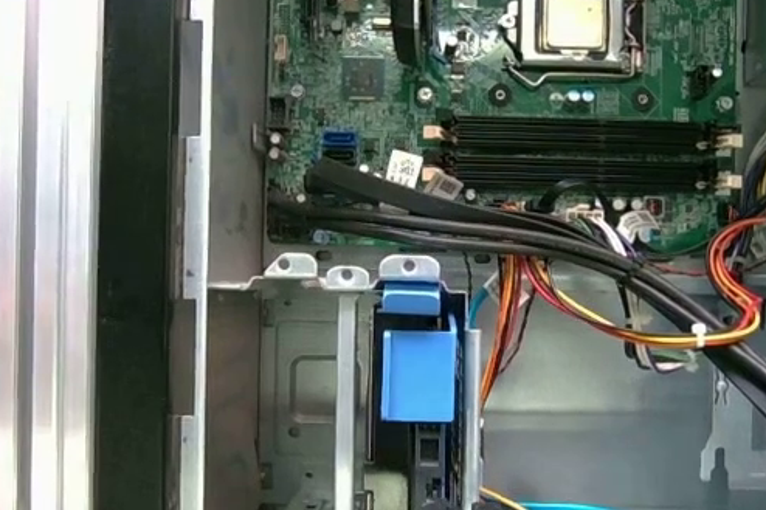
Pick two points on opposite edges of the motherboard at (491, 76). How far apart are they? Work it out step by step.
Real size: about 24.5 cm
Edge pixels: (269, 76), (735, 76)
Size in pixels = 735 - 269 = 466 px
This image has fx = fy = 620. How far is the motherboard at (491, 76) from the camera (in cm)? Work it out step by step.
Depth = focal length * real size / size in pixels = 620 * 24.5 / 466 = 32.6 cm
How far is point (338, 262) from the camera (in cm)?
32.5
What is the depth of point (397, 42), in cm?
27.3
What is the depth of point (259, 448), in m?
0.323
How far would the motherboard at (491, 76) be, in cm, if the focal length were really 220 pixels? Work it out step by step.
Depth = focal length * real size / size in pixels = 220 * 24.5 / 466 = 11.6 cm
